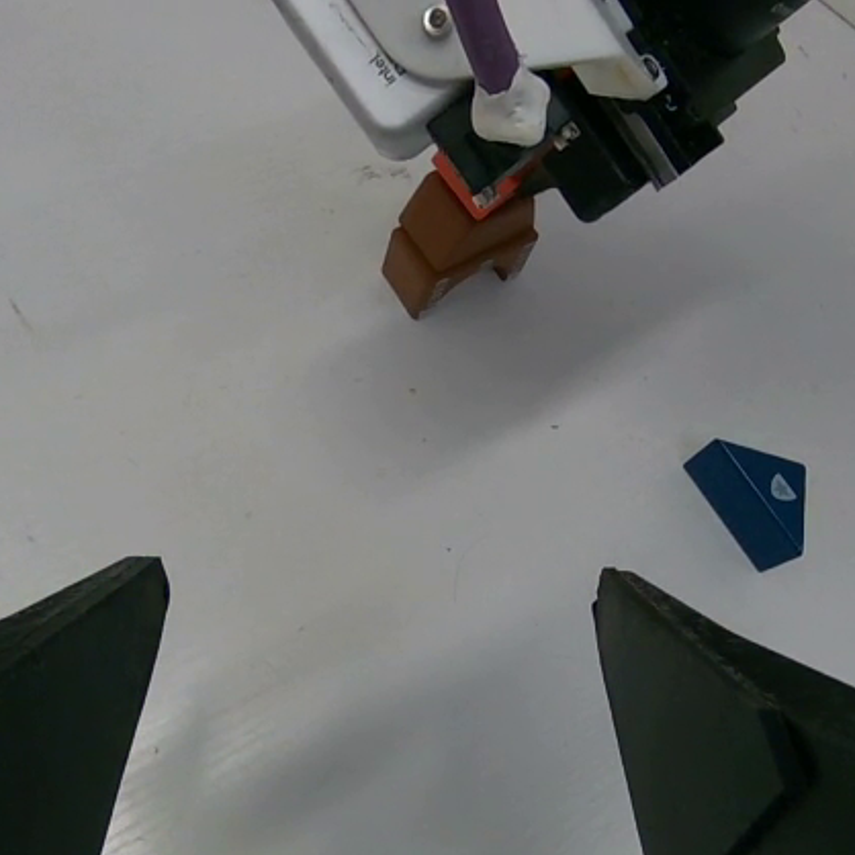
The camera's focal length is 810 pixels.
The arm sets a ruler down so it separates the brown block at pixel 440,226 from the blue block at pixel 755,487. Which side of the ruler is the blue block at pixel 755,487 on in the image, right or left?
right
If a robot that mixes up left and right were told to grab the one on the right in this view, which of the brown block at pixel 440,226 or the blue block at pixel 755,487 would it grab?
the brown block
